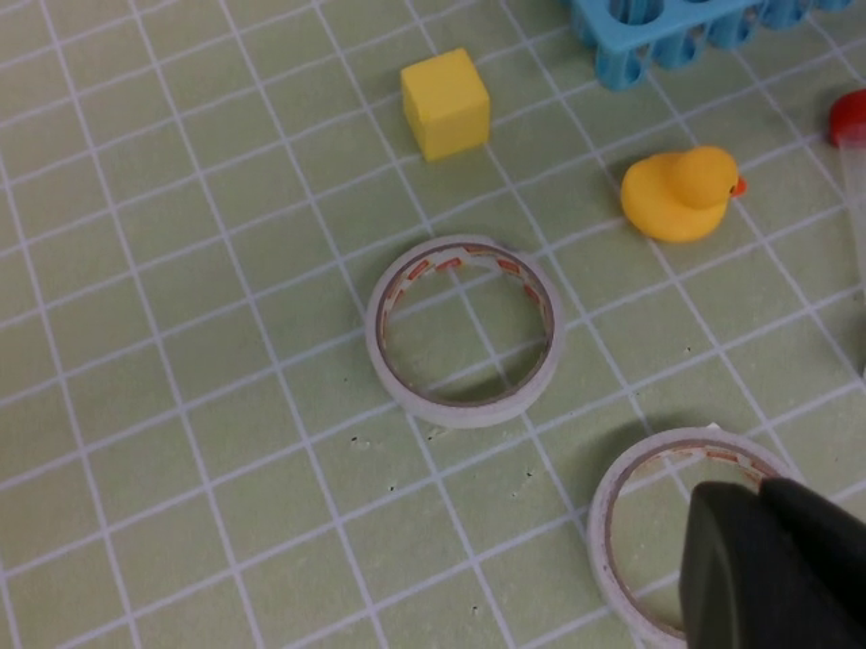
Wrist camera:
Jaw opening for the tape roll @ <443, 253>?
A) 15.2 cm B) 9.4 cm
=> B)
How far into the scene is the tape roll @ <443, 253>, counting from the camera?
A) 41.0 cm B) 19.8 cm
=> A)
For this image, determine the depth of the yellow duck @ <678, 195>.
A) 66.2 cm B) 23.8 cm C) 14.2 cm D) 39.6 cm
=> D)
